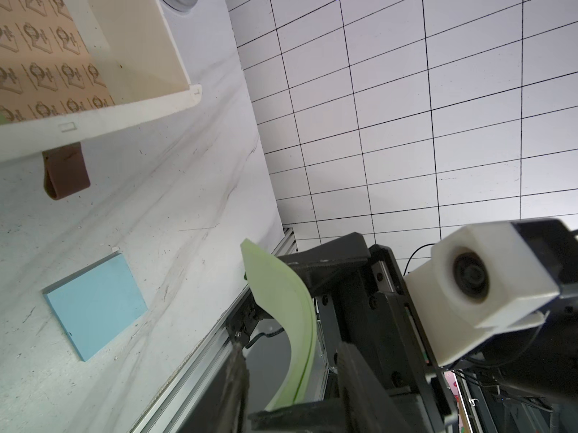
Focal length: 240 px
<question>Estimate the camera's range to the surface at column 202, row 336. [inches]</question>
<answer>15.8</answer>
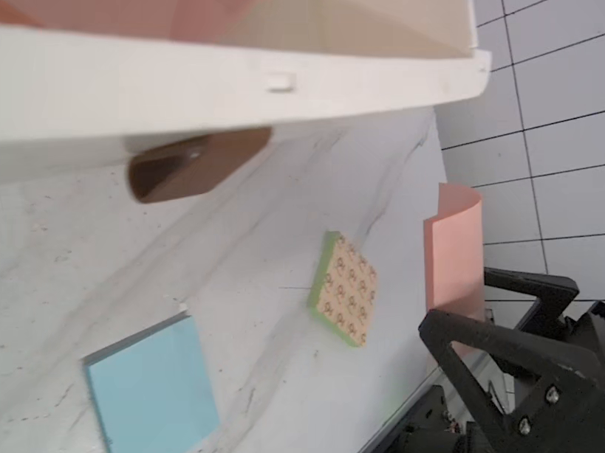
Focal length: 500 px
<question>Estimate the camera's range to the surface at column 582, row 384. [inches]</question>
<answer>8.6</answer>
